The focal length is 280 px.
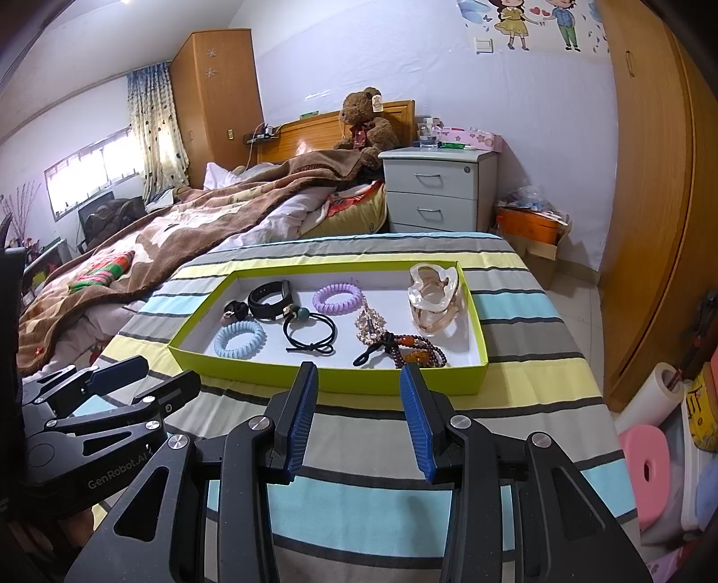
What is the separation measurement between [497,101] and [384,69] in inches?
26.73

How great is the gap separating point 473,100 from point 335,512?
1.53 metres

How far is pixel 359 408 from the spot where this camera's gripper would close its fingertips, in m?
0.07

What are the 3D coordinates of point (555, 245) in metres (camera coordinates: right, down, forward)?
(0.840, -0.235, 0.936)

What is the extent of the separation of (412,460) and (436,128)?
4.515ft

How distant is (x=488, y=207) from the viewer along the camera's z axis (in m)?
1.04

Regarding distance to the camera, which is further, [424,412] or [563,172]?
[563,172]

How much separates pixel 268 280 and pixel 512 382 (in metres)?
0.29

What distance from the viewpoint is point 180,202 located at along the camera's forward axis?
1999 mm

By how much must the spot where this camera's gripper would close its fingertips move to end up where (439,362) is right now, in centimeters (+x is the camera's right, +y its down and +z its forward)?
(6.4, 1.2, 8.0)

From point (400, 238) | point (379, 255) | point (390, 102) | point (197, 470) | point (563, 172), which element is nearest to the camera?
point (197, 470)

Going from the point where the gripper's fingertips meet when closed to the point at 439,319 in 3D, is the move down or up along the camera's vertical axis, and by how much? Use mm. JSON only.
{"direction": "up", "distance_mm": 22}

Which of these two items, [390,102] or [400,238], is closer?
[400,238]

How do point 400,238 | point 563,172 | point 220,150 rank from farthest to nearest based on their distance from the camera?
point 220,150 > point 563,172 > point 400,238

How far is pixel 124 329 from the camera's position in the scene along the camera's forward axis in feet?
1.03

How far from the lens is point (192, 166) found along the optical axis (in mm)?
2085

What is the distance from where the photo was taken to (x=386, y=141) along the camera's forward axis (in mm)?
1111

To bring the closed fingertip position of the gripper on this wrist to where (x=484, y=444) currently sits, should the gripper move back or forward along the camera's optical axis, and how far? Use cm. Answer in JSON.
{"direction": "back", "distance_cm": 6.4}

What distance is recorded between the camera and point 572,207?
97.2 cm

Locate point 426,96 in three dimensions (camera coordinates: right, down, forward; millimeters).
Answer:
(365, -1087, 1135)

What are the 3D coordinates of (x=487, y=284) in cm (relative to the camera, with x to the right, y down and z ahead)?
(15.3, -1.9, 29.9)

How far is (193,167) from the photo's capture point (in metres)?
2.08

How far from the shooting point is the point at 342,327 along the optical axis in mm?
266

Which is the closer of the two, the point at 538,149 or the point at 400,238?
the point at 400,238

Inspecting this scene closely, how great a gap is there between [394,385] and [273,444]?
125 mm

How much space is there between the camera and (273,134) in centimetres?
179.4

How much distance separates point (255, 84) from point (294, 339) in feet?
8.45
